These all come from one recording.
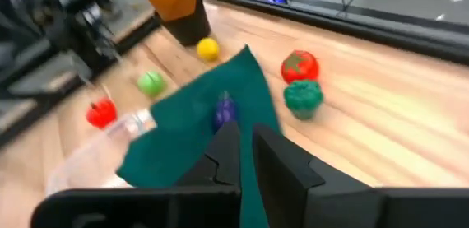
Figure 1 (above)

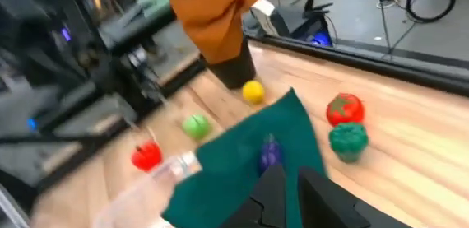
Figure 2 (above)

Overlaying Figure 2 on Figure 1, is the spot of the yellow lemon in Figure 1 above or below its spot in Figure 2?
above
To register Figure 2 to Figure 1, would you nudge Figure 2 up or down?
up
